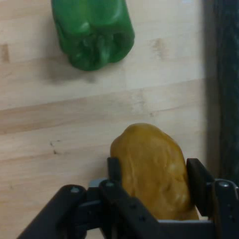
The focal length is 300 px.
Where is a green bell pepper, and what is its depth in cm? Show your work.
Pixel: (93, 30)
Opposite edges: (58, 35), (134, 35)
Size in the image = 134 - 58 = 76 px
Physical size ≈ 6.5 cm
Depth = focal length · physical size / size in the image = 300 · 6.5 / 76 = 25.7 cm
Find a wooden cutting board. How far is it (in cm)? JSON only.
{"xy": [33, 124], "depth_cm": 28.5}
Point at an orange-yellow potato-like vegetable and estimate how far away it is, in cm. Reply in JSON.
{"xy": [155, 167], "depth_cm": 17.0}
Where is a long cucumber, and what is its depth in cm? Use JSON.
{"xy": [237, 89], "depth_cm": 24.2}
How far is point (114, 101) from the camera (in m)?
0.28
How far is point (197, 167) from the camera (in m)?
0.17
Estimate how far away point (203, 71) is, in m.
0.28
